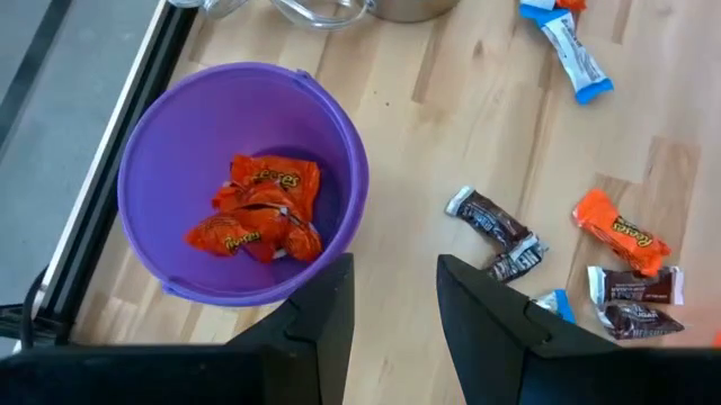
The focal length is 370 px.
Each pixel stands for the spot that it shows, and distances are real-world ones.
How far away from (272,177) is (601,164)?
291 millimetres

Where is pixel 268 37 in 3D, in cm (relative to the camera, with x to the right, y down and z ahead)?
(-9.2, -16.4, 35.3)

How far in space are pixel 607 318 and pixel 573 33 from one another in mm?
249

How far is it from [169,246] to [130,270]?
0.129 metres

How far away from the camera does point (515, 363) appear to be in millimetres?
62

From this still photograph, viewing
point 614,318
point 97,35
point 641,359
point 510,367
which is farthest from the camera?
point 97,35

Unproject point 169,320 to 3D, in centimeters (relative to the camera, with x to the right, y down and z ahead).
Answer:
(-17.1, 10.1, 31.9)

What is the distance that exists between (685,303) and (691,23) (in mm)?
259

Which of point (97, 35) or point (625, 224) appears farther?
point (97, 35)

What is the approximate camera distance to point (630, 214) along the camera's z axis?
1.043 feet

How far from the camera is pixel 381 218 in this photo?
0.325m

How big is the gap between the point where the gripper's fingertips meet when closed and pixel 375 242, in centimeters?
21.3

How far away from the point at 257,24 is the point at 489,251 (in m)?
0.307

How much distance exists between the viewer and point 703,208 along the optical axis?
31.6 cm

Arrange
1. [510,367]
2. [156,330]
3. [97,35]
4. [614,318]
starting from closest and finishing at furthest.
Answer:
[510,367]
[614,318]
[156,330]
[97,35]

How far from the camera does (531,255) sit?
0.299m

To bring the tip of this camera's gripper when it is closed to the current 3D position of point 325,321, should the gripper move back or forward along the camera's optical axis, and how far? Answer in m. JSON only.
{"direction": "back", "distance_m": 0.044}

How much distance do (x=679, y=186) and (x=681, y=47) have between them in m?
0.132

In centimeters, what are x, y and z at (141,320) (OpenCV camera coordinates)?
(-19.7, 10.1, 32.0)

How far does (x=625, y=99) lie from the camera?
332mm

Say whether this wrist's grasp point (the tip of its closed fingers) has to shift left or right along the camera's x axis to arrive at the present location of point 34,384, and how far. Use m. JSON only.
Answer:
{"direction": "left", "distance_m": 0.043}

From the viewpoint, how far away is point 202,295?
0.207m

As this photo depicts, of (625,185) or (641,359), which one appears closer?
(641,359)

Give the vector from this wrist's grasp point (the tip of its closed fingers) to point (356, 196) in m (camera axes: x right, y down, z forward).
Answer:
(-0.014, -0.025, 0.103)

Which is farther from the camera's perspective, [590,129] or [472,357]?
[590,129]

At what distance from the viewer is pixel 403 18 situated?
13.58 inches

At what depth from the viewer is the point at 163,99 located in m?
0.224
